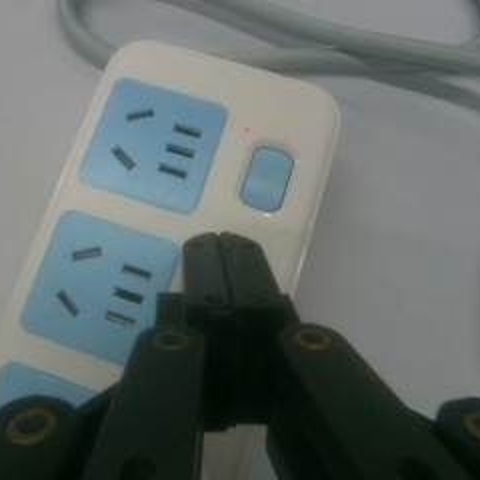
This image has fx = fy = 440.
the power strip at (x=203, y=153) distance from viewpoint: 11.9 cm
physical length of the blue switch at (x=269, y=171): 1.8 cm
breadth of the blue switch at (x=269, y=171): 1.1 cm
